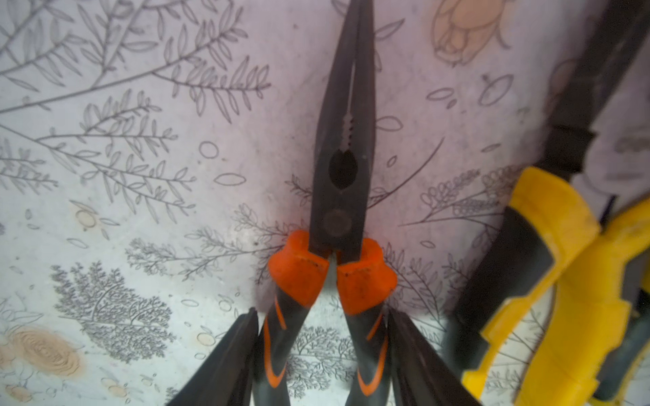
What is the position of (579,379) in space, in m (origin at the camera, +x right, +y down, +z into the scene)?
(0.095, 0.062, 0.083)

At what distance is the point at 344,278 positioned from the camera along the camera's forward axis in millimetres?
76

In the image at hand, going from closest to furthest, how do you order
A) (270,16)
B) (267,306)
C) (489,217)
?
(270,16) → (489,217) → (267,306)

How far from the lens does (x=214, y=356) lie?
0.07 meters

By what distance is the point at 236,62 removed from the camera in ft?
0.23

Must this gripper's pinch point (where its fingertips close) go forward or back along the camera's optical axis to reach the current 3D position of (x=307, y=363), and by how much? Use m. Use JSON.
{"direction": "forward", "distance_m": 0.025}

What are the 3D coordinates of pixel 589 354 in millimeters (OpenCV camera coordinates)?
(94, 51, 80)

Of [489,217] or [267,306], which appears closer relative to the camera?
[489,217]

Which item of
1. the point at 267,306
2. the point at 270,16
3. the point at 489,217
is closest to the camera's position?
the point at 270,16

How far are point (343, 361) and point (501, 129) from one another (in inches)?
4.69

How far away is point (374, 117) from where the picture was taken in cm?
6.6

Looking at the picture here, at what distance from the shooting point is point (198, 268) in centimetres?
9.9

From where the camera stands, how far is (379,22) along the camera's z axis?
64 mm

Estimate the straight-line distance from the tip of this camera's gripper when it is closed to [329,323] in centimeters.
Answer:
1.5

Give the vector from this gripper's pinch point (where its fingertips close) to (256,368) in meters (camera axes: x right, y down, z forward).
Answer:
(-0.023, 0.006, -0.013)

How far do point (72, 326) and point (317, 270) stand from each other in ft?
0.44

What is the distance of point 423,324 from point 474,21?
11.2cm

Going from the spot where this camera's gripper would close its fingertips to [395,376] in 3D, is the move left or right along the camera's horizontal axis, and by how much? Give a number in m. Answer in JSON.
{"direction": "right", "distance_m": 0.026}

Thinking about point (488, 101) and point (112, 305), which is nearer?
point (488, 101)

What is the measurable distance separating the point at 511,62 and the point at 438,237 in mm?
58

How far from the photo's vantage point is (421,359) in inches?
2.54

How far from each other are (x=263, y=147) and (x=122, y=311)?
106 millimetres

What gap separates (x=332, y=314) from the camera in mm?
106

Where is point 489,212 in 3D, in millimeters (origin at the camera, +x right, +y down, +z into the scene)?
(63, 5, 85)

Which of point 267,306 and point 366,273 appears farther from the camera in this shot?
point 267,306

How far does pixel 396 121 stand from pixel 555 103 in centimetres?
4.8

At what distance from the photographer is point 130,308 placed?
0.11 metres
